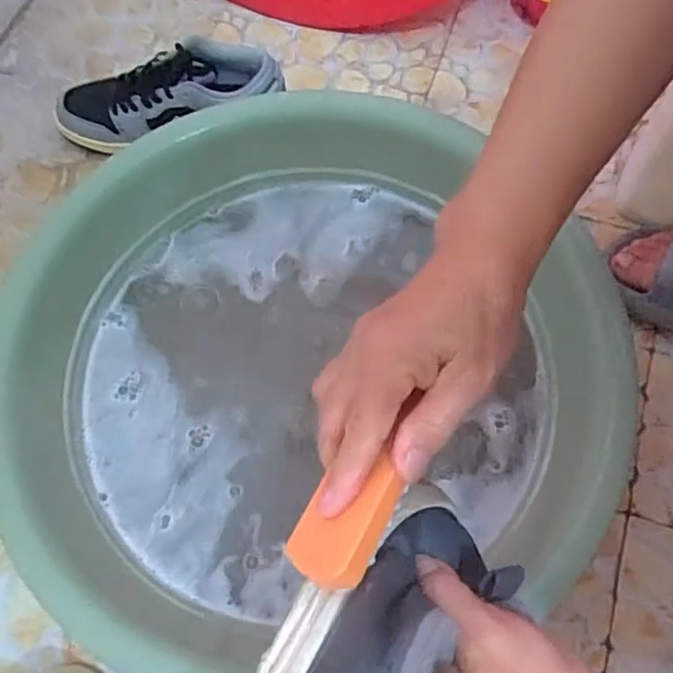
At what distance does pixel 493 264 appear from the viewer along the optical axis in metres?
0.292

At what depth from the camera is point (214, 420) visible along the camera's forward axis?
0.483m

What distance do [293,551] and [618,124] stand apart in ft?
0.863

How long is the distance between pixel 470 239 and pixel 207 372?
0.892 feet

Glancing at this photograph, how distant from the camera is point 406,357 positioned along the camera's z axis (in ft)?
0.940

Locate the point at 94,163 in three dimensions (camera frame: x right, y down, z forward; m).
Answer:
(-0.274, -0.196, 0.682)

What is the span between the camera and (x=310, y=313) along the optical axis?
50.1 cm

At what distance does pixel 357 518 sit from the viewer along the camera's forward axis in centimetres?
28.5

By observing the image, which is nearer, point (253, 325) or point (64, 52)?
point (253, 325)

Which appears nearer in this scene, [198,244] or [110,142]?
[198,244]

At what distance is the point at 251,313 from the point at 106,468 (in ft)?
0.550

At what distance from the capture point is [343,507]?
0.287 meters

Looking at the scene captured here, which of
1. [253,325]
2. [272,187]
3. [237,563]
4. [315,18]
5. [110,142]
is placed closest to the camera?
[237,563]

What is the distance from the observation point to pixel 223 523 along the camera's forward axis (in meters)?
0.453

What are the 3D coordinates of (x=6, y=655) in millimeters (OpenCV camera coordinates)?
(-276, 267, 505)

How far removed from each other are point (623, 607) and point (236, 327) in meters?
0.399

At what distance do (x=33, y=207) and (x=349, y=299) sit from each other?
1.312 ft

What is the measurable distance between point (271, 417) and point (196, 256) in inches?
6.67

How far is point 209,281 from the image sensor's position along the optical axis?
53.2cm

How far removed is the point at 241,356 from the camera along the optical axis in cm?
49.9

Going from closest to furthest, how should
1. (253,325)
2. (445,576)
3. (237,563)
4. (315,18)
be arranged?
(445,576) < (237,563) < (253,325) < (315,18)

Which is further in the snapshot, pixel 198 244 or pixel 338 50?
pixel 338 50

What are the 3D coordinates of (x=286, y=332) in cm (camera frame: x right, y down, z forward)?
(-4.1, -0.3, 49.9)
